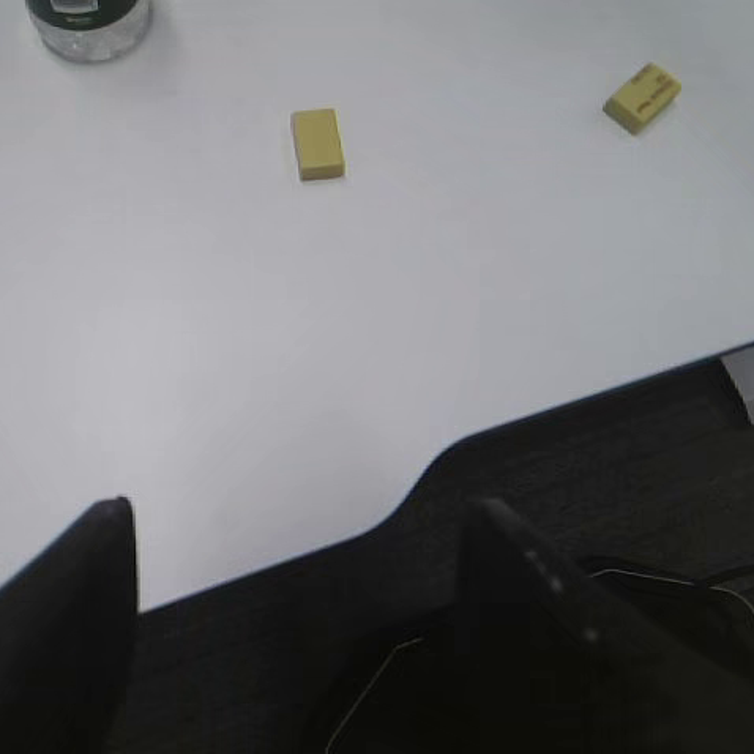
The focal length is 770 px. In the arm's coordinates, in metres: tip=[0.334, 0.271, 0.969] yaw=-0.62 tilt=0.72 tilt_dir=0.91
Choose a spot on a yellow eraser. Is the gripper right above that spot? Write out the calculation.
Yellow eraser: at (641, 100)
Where the gripper would land: (257, 622)
Offset right in the image ≈ 0.180 m
Offset up in the image ≈ 0.235 m
Image right, in the arm's axes = (cos(yaw), sin(yaw)) = (cos(-0.62), sin(-0.62)) = (0.814, -0.581)
Image up, in the arm's axes = (-sin(yaw), cos(yaw)) = (0.581, 0.814)
Move = offset right * image right + offset up * image up = 0.180 * (0.814, -0.581) + 0.235 * (0.581, 0.814) = (0.283, 0.087) m
Target = tip + move = (0.334, 0.271) + (0.283, 0.087) = (0.617, 0.358) m
Length of the move = sqrt(0.283^2 + 0.087^2) = 0.296 m
Lined up (within 0.02 m)? 0.296 >= 0.02, so no
